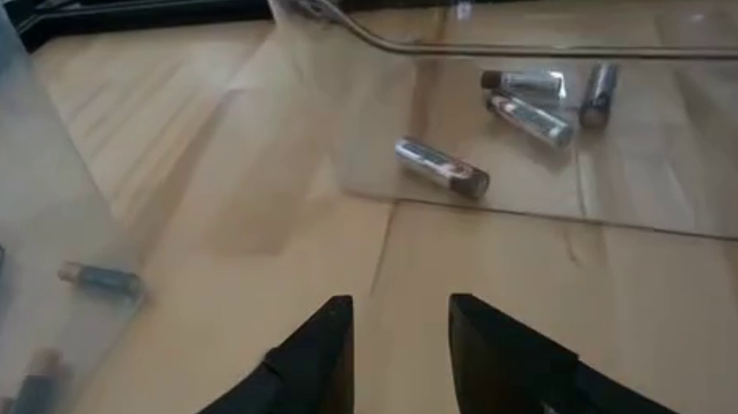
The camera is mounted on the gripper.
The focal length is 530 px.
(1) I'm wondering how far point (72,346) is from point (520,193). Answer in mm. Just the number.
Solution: 215
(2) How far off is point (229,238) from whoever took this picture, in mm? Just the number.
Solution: 260
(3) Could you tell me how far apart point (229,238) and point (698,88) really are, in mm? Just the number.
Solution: 261
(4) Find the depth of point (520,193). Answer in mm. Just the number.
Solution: 251
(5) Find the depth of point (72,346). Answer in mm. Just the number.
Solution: 221
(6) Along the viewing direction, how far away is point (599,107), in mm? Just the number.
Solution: 290
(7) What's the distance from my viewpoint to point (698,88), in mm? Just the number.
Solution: 290
